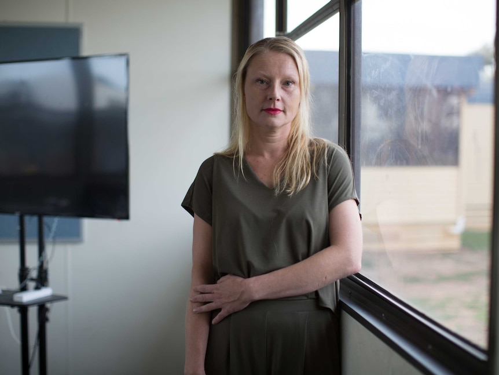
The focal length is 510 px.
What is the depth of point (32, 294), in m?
2.35
